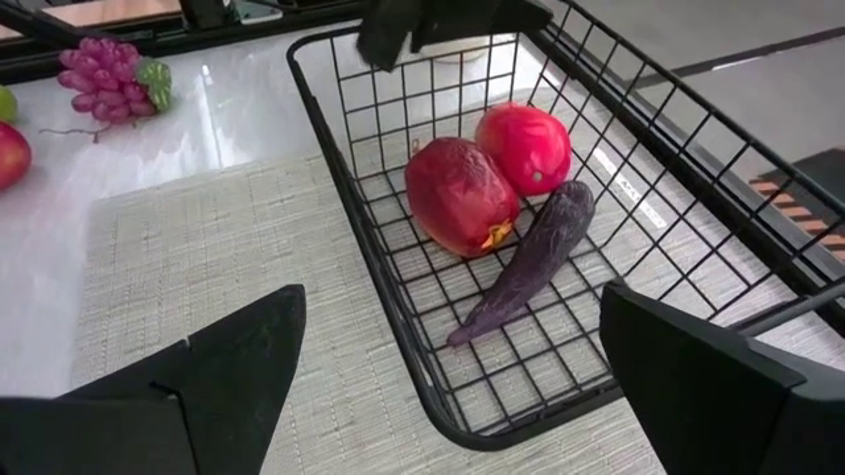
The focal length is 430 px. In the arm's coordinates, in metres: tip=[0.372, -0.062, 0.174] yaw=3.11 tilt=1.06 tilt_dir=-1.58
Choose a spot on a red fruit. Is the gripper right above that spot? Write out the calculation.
Red fruit: at (524, 145)
Where the gripper would land: (447, 467)
Error right in the image ≈ 0.061 m
Error up in the image ≈ 0.195 m
Image right, in the arm's axes = (cos(yaw), sin(yaw)) = (cos(3.11), sin(3.11)) = (-1.000, 0.032)
Image up, in the arm's axes = (-sin(yaw), cos(yaw)) = (-0.032, -1.000)
Move = error right × image right + error up × image up = 0.061 × (-1.000, 0.032) + 0.195 × (-0.032, -1.000) = (-0.067, -0.193) m
New position = tip + move = (0.372, -0.062) + (-0.067, -0.193) = (0.305, -0.255) m
Distance to move = √((-0.067)² + (-0.193)²) = 0.204 m
Lined up (within 0.02 m)? 0.204 ≥ 0.02, so no
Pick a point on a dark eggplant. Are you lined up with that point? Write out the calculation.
Dark eggplant: at (530, 261)
Where the gripper would land: (447, 467)
Error right in the image ≈ 0.060 m
Error up in the image ≈ 0.122 m
Image right, in the arm's axes = (cos(yaw), sin(yaw)) = (cos(3.11), sin(3.11)) = (-1.000, 0.032)
Image up, in the arm's axes = (-sin(yaw), cos(yaw)) = (-0.032, -1.000)
Move = error right × image right + error up × image up = 0.060 × (-1.000, 0.032) + 0.122 × (-0.032, -1.000) = (-0.064, -0.120) m
New position = tip + move = (0.372, -0.062) + (-0.064, -0.120) = (0.308, -0.182) m
Distance to move = √((-0.064)² + (-0.120)²) = 0.136 m
Lined up (within 0.02 m)? 0.136 ≥ 0.02, so no
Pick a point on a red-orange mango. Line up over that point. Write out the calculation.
Red-orange mango: at (460, 195)
Where the gripper would land: (447, 467)
Error right in the image ≈ 0.012 m
Error up in the image ≈ 0.152 m
Image right, in the arm's axes = (cos(yaw), sin(yaw)) = (cos(3.11), sin(3.11)) = (-1.000, 0.032)
Image up, in the arm's axes = (-sin(yaw), cos(yaw)) = (-0.032, -1.000)
Move = error right × image right + error up × image up = 0.012 × (-1.000, 0.032) + 0.152 × (-0.032, -1.000) = (-0.017, -0.152) m
New position = tip + move = (0.372, -0.062) + (-0.017, -0.152) = (0.355, -0.214) m
Distance to move = √((-0.017)² + (-0.152)²) = 0.153 m
Lined up before moving (within 0.02 m)? 0.153 ≥ 0.02, so no
